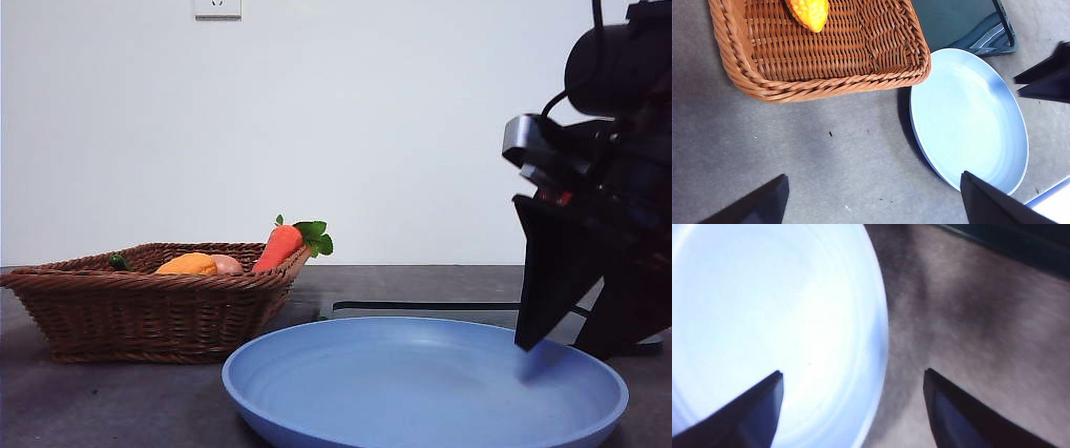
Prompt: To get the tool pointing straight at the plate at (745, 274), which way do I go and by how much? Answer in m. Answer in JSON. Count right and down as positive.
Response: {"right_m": -0.064, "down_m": -0.018}

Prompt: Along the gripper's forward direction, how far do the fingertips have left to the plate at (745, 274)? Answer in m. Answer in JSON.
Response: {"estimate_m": 0.081}

